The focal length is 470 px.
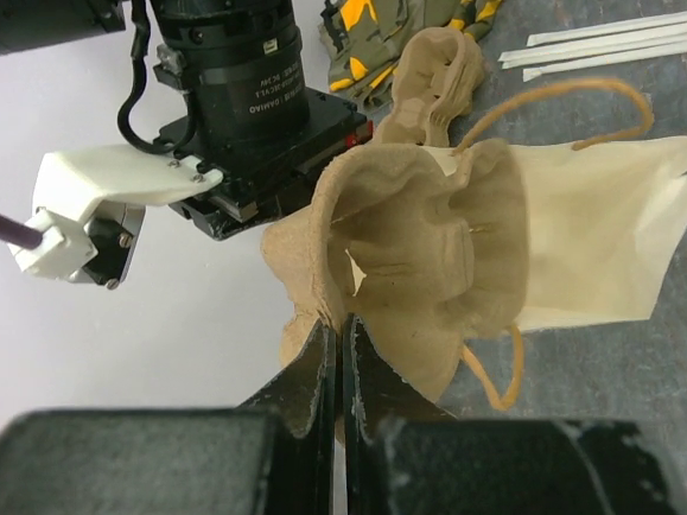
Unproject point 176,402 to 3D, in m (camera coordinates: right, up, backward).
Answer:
(-0.249, -0.216, -0.686)

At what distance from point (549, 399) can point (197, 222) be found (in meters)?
0.444

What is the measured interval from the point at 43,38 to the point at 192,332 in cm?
58.1

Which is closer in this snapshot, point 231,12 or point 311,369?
point 311,369

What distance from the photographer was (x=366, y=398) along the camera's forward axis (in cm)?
8.1

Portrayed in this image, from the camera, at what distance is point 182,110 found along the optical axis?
70.0 centimetres

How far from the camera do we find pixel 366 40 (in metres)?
0.747

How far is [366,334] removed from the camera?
12.2cm

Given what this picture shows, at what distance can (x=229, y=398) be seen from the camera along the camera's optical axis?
743 mm

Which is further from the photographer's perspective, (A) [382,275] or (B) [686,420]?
(B) [686,420]

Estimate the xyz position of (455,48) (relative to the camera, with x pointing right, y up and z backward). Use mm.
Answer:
(138, 259, -575)

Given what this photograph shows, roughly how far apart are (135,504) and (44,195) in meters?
0.202

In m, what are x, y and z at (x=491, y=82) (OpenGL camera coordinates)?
(0.195, 0.230, -0.611)

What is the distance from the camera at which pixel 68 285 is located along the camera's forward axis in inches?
23.53

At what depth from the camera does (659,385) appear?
0.431 metres

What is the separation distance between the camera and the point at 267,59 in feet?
0.636

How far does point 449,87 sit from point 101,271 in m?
0.485

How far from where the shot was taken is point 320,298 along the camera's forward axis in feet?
0.429

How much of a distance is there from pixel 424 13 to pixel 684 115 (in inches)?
14.92

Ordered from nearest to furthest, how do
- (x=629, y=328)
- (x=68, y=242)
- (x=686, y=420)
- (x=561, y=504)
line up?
1. (x=561, y=504)
2. (x=68, y=242)
3. (x=686, y=420)
4. (x=629, y=328)

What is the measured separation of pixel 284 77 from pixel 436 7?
557 millimetres

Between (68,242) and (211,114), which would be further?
(211,114)

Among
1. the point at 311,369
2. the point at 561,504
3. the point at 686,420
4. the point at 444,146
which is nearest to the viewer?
the point at 561,504
